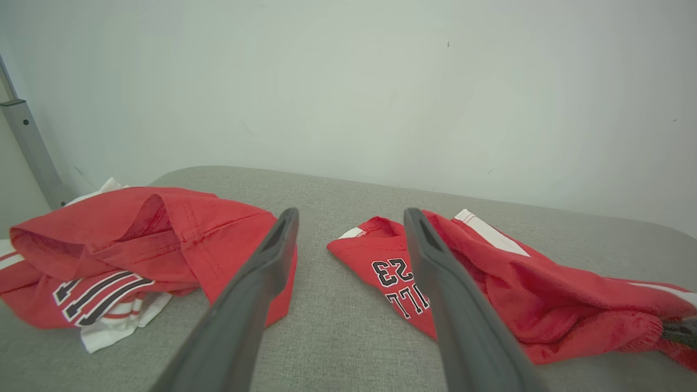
[INFO] distance to the point at (556, 218) minus distance to the point at (426, 361): 9in
[INFO] distance to the point at (606, 72) minus distance to the point at (118, 245): 13in
[INFO] distance to the point at (395, 143) minus distance to the point at (572, 359): 15in
[INFO] viewer distance to the point at (354, 71): 21in
[INFO] line length the point at (354, 71) to the point at (395, 143): 7in
